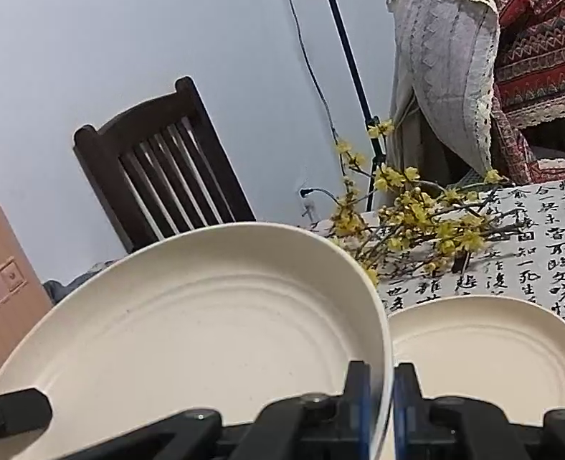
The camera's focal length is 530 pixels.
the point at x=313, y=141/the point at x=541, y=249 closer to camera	point at x=541, y=249
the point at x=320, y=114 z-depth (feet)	6.9
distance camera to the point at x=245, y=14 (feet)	5.5
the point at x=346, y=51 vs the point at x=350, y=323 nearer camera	point at x=350, y=323
